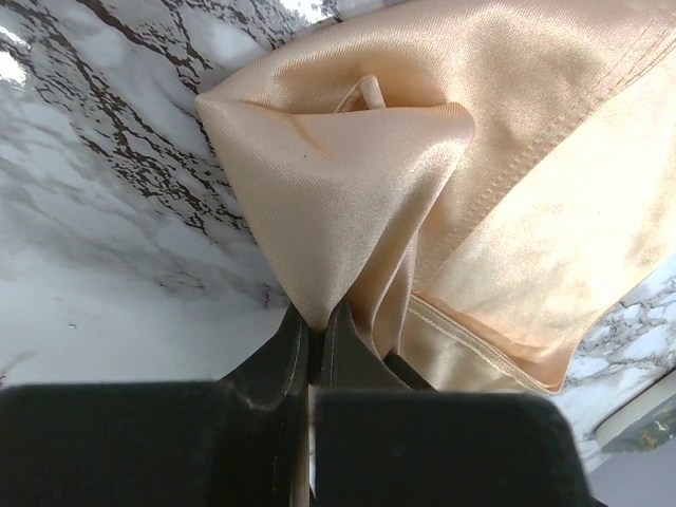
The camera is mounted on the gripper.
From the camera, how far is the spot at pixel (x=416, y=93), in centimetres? 11.7cm
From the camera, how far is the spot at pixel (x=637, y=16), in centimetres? 12.6cm
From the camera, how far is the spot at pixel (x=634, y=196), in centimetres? 18.6cm
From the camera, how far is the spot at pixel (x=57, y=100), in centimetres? 8.8cm
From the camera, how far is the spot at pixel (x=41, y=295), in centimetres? 11.5cm
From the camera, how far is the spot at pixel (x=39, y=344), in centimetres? 12.5cm
